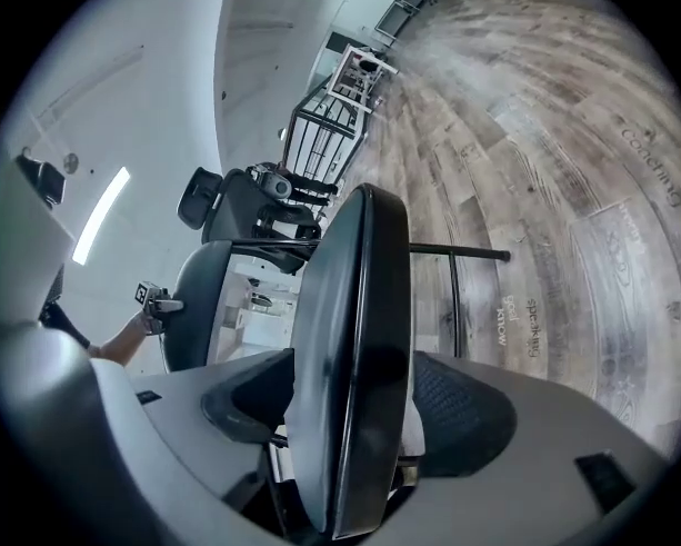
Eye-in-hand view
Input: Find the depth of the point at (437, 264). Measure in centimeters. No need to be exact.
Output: 54 cm.
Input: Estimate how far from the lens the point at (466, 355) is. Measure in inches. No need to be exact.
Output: 14 in.
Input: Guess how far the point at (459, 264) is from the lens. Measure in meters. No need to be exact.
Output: 0.44 m.
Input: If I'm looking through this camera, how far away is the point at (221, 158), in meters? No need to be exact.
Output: 2.33 m.
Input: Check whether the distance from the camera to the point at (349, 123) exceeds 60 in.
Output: Yes.
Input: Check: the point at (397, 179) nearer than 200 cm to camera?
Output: Yes.
